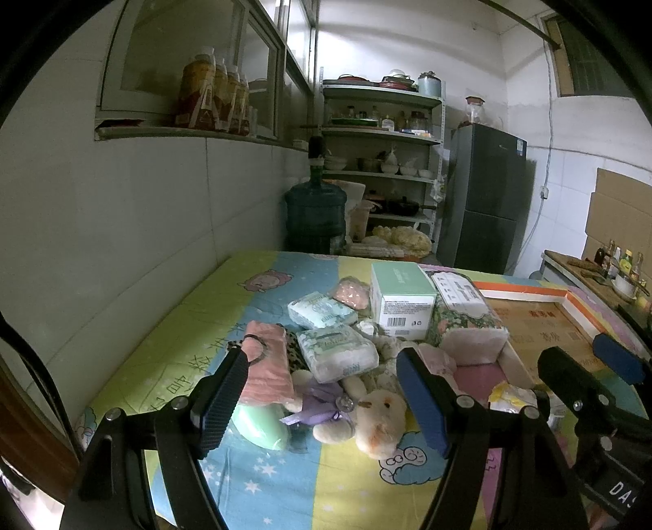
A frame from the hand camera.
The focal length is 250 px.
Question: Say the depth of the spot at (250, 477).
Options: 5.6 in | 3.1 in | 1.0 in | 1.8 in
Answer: 5.6 in

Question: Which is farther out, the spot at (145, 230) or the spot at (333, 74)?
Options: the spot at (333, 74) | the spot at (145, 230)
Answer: the spot at (333, 74)

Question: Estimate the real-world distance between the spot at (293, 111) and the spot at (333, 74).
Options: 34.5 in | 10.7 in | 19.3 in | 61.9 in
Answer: 34.5 in

